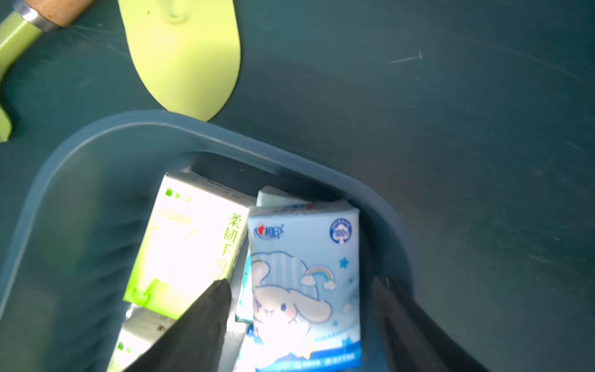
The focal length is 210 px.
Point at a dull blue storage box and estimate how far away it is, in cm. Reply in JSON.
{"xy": [69, 261], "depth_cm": 9.3}
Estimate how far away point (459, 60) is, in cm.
15.1
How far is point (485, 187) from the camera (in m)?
0.154
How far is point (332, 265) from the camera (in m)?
0.097
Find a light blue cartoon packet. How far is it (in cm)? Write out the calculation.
Location: (304, 238)
Edges: (252, 287), (358, 285)
Span in pixels = √((358 − 252)² + (287 − 285)²) = 106 px
Physical span ≈ 5.0 cm
Distance from the camera = focal length × physical span / span in pixels = 210 × 5.0 / 106 = 9.9 cm
